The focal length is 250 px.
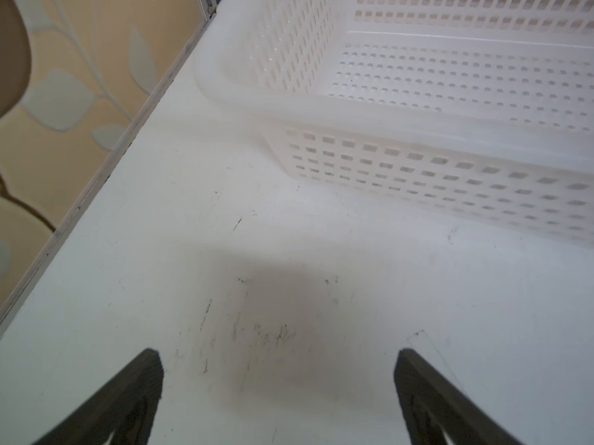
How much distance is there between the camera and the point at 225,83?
0.125 meters

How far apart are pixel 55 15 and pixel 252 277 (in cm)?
30.0

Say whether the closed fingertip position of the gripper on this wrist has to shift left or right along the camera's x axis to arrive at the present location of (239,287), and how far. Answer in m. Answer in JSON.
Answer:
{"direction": "left", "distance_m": 0.034}

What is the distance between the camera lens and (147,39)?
317 millimetres

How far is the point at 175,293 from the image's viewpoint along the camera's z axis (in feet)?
0.578

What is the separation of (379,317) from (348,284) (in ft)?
0.086

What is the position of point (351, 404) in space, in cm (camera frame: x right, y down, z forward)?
(3.1, 9.8, 14.6)

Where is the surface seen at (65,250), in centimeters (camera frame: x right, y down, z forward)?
(-20.0, 2.3, 19.9)

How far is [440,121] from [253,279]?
13.8 cm

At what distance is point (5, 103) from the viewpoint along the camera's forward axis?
19.6 cm

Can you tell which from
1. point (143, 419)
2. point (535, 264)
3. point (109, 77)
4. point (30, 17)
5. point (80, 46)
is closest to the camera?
point (143, 419)

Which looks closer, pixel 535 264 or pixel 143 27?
pixel 535 264

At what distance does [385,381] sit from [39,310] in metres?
0.255

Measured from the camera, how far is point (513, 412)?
139 millimetres

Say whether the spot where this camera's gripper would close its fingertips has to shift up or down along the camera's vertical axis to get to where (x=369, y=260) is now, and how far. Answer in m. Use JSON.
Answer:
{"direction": "up", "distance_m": 0.026}

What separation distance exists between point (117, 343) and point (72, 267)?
0.262 feet

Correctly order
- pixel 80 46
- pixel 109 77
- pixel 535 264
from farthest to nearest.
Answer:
pixel 109 77 → pixel 80 46 → pixel 535 264

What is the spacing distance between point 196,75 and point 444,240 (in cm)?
18.4

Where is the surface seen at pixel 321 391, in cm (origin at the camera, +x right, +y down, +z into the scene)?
(1.4, 9.4, 14.9)

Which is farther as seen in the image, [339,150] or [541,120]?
[541,120]

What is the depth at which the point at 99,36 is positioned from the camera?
260 mm

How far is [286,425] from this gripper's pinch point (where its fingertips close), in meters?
0.077

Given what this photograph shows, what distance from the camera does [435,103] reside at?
21.7 cm

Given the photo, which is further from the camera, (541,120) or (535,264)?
(541,120)

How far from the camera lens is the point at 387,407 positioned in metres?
0.145

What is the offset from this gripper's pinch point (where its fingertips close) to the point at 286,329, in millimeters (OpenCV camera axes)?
(1, 14, 68)

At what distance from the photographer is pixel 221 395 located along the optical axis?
151 mm
